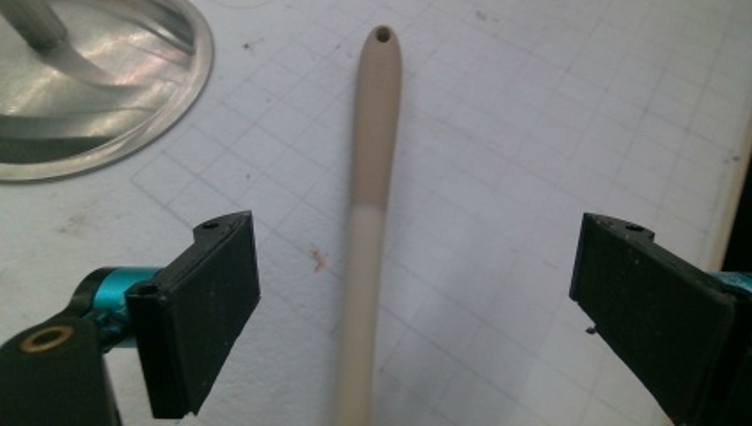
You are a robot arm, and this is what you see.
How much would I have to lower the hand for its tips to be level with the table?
about 2 in
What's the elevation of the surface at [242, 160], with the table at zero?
about 0 in
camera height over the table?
about 6 in
